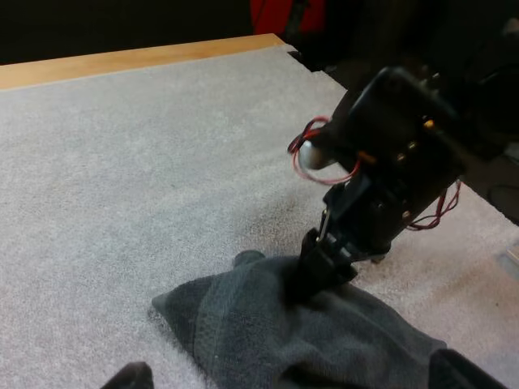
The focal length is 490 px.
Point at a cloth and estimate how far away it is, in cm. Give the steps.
Position in the image: (341, 339)
Opposite edges: (166, 320), (403, 320)
Apparent size = 403 - 166 = 237 px
True size ≈ 23.6 cm
Depth = focal length * true size / apparent size = 490 * 23.6 / 237 = 48.8 cm
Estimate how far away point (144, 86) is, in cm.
72.0
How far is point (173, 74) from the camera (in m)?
0.766
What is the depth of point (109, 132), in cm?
62.5
